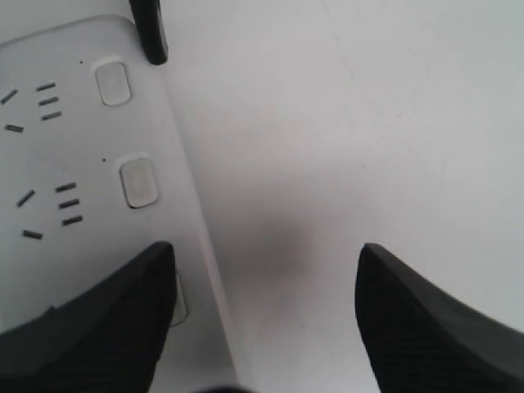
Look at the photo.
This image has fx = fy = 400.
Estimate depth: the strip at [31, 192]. around 5.7 inches
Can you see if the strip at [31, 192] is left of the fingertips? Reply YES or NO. YES
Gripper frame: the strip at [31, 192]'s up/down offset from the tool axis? up 0.7 inches
